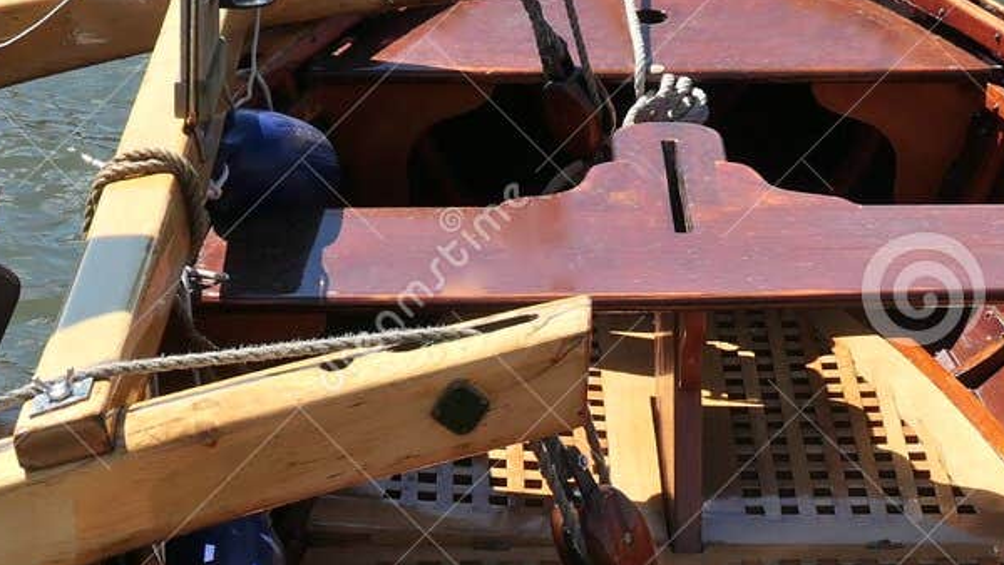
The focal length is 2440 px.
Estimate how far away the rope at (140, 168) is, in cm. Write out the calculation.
Opposite edges: (85, 198), (209, 192)
Actual size ~ 20.5 cm
Apparent size = sqrt((209 - 85)**2 + (198 - 192)**2) = 124 px
Distance from the camera = focal length * actual size / apparent size = 2440 * 20.5 / 124 = 403.4 cm
